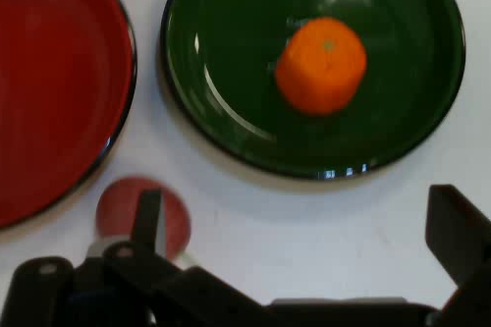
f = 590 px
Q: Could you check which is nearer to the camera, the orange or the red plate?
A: The orange.
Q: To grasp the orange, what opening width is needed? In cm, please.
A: 5.8cm.
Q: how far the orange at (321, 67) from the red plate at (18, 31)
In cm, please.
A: 24.5cm.
